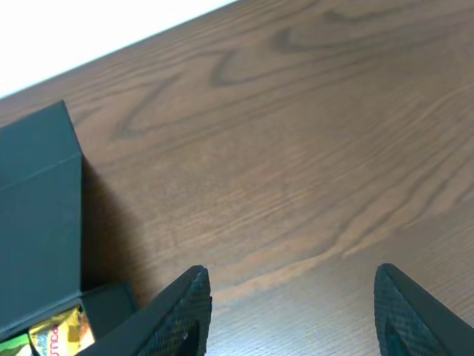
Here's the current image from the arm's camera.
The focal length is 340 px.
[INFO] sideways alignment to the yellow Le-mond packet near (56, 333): Left 0.241m
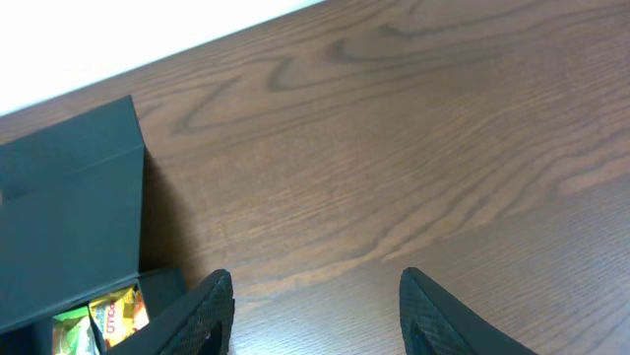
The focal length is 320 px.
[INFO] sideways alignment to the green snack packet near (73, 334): Left 0.268m
